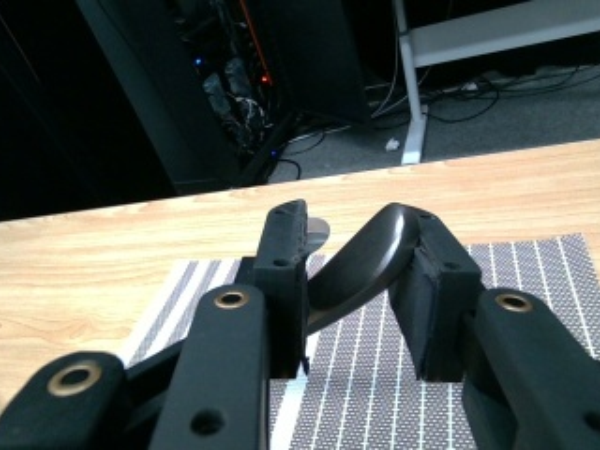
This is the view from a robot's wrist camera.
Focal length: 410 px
Query: Checking: how far is the surface at x=582, y=235 from my camera right now? Answer in feet. Reply in plain English.
Result: About 0.8 feet from the camera.
Query: What depth does the camera see the surface at x=6, y=130 at? Answer in feet. Reply in plain English.
Result: Roughly 4.2 feet.
Query: Do you think the surface at x=40, y=34 or the surface at x=488, y=150 is closer to the camera? Reply in plain English.
Result: It's the surface at x=40, y=34.
Query: Say the depth of the surface at x=293, y=87. Answer in feet. Reply in plain English.
Result: That's 6.3 feet.
